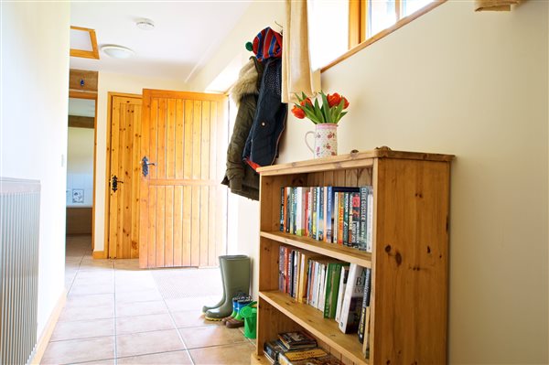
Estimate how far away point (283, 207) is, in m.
2.027
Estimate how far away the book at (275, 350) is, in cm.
187.6
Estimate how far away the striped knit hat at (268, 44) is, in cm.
230.5
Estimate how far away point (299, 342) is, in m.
1.865
